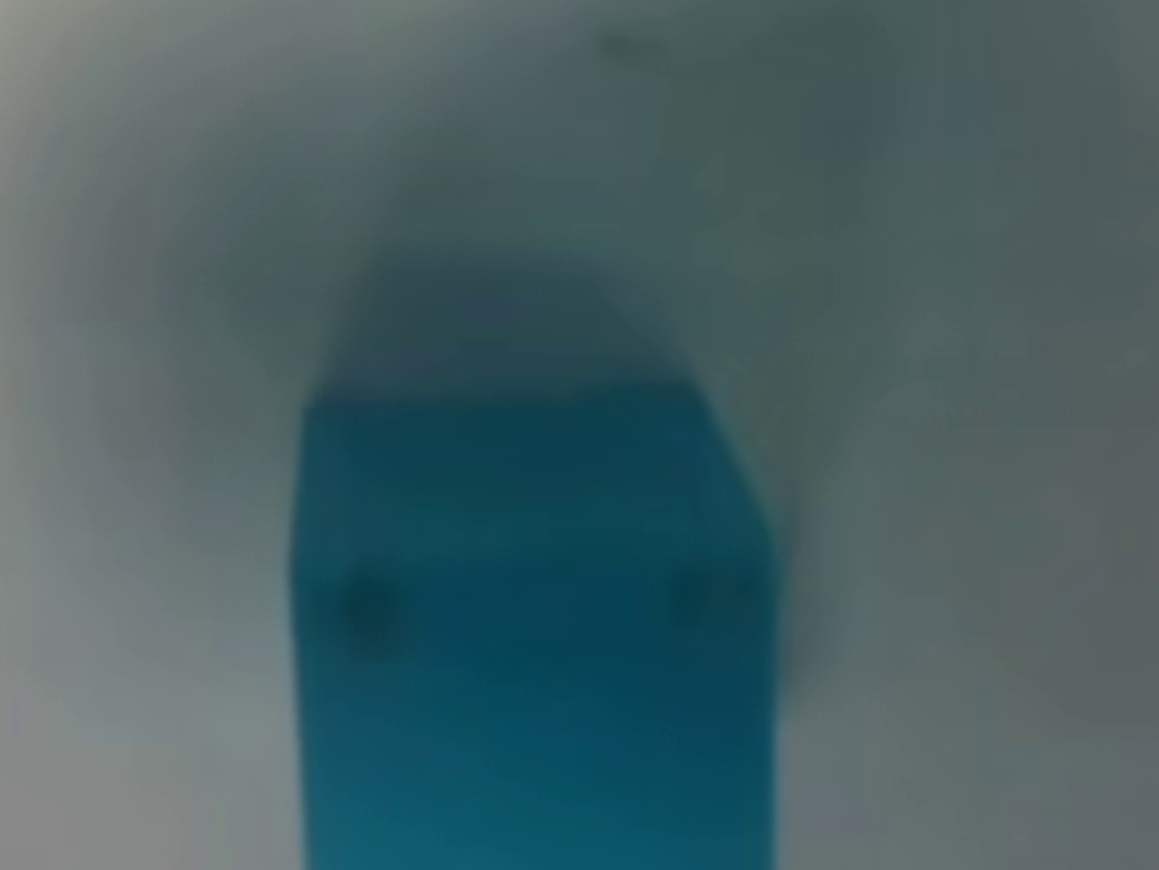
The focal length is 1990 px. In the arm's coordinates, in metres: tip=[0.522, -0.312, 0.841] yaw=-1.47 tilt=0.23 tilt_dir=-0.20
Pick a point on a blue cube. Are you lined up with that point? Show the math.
Blue cube: pixel (533, 579)
Spot straight below the gripper: (563, 562)
Offset right in the picture ≈ -0.003 m
Offset up in the picture ≈ -0.001 m
Picture right, in the arm's axes = (cos(yaw), sin(yaw)) = (cos(-1.47), sin(-1.47)) = (0.101, -0.995)
Picture up, in the arm's axes = (-sin(yaw), cos(yaw)) = (0.995, 0.101)
Move = offset right × picture right + offset up × picture up = -0.003 × (0.101, -0.995) + (-0.001) × (0.995, 0.101) = (-0.001, 0.003) m
Target = tip + move = (0.522, -0.312) + (-0.001, 0.003) = (0.521, -0.309) m
Distance to move = √((-0.001)² + 0.003²) = 0.003 m
Lined up (within 0.02 m)? 0.003 < 0.02, so yes
